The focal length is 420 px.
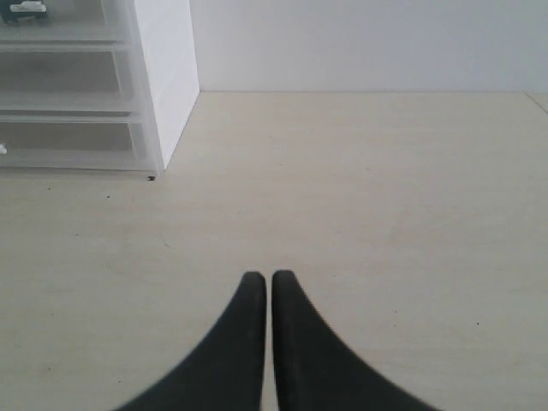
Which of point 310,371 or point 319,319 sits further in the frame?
point 319,319

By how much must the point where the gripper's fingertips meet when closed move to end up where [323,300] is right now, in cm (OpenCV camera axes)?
(4.0, 5.7, 21.4)

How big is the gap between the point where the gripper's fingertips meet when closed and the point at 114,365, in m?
0.220

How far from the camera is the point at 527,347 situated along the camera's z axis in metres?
0.300

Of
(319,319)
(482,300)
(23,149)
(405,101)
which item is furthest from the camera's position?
(405,101)

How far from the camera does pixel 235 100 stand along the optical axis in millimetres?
652

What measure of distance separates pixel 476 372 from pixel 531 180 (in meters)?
0.272

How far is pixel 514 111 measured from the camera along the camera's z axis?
24.20 inches

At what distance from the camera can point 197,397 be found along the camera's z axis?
6.1cm

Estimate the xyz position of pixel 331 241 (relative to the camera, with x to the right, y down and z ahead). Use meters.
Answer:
(0.054, 0.050, 0.389)

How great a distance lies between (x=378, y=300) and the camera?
1.096ft

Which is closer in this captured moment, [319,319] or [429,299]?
[319,319]

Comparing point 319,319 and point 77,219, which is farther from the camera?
point 77,219

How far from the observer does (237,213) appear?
1.389 ft

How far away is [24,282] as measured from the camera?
0.351m

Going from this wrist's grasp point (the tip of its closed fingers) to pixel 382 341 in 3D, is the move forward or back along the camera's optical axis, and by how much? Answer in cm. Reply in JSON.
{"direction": "forward", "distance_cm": 18.4}

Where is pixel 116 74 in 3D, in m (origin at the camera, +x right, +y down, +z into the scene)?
(-0.157, -0.113, 0.425)

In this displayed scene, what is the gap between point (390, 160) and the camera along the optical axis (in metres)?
0.506

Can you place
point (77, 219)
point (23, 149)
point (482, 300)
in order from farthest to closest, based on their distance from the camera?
point (23, 149)
point (77, 219)
point (482, 300)

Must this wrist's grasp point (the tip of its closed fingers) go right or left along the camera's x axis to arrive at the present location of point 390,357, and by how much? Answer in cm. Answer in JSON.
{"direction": "right", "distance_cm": 8.2}

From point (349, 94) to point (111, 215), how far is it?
0.414m

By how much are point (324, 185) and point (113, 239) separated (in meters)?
0.222

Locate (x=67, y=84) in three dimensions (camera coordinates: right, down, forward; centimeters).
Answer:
(-21.0, -10.5, 43.5)

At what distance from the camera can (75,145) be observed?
47.2cm

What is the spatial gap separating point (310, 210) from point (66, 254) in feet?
0.755

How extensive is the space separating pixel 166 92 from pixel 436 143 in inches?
13.37

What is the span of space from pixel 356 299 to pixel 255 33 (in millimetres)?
438
